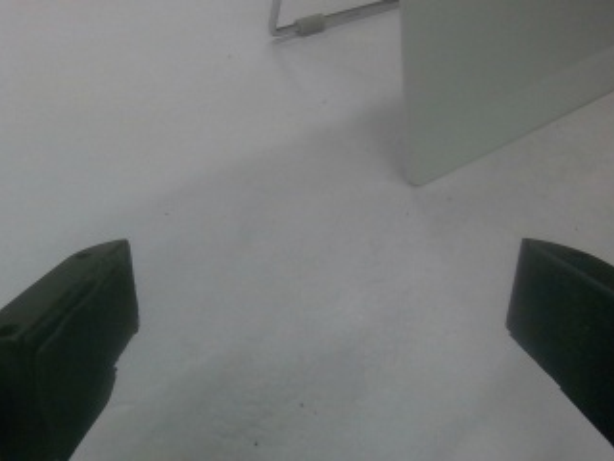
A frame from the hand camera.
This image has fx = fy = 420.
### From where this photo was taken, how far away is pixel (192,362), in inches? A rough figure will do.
roughly 5 in

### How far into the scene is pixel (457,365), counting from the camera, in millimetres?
roughly 136 mm

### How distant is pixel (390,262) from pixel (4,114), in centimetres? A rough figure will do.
roughly 20 cm

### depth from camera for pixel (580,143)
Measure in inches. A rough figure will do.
roughly 8 in

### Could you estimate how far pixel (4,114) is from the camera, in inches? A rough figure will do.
roughly 8 in

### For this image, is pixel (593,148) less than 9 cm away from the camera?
no

